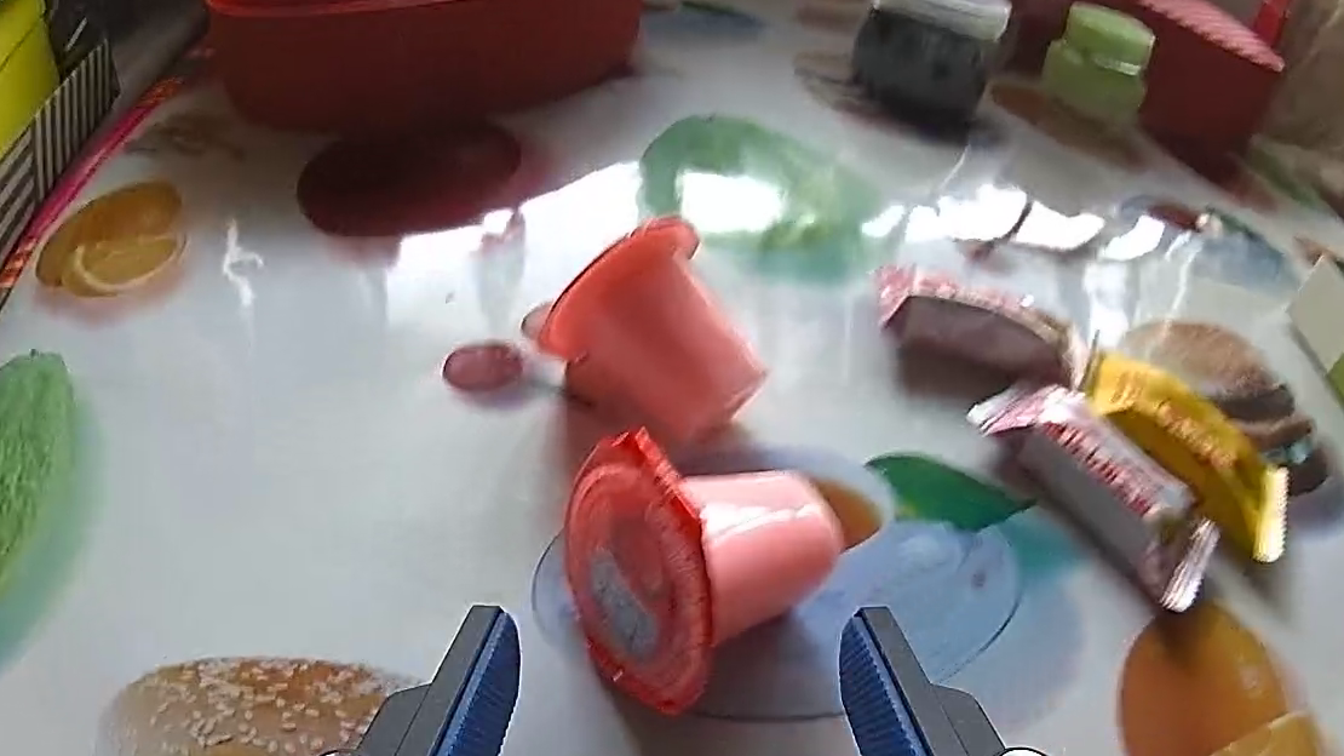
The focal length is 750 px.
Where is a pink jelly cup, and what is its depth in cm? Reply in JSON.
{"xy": [648, 336], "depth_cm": 16.3}
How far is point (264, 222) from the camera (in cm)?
22.1
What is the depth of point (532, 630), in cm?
14.5
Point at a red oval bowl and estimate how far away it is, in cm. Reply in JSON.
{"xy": [391, 23], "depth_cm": 22.3}
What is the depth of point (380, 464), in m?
0.17
